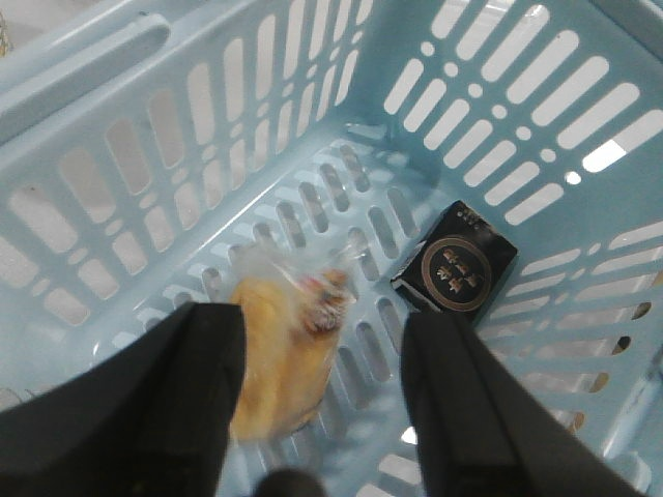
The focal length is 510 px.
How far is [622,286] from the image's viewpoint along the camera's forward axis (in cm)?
24.7

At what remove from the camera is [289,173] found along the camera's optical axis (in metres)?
0.345

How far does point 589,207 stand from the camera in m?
0.298

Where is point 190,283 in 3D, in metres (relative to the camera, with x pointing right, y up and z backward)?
(-0.086, -0.034, -0.310)

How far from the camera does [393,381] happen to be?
0.316 meters

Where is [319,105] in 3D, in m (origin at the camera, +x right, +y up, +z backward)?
(-0.008, 0.077, -0.322)

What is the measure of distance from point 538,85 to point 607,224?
0.087 meters

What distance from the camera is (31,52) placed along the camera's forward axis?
0.147 metres

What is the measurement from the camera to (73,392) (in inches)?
3.08

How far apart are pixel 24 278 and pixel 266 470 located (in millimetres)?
163

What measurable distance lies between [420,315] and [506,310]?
0.229m

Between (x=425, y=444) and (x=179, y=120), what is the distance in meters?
0.164

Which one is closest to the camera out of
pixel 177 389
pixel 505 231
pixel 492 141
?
pixel 177 389

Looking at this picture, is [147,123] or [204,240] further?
[204,240]

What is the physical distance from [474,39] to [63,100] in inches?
8.38

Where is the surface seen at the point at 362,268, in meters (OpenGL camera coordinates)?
(0.020, -0.027, -0.337)

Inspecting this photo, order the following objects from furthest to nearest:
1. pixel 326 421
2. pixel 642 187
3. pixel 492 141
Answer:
pixel 492 141
pixel 326 421
pixel 642 187

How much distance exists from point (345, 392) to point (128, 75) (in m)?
0.218

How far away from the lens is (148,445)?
76 millimetres

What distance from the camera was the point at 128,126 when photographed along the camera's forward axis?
182mm

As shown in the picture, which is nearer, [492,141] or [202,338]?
[202,338]

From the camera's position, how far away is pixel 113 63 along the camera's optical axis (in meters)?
0.160

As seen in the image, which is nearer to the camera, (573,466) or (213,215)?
(573,466)
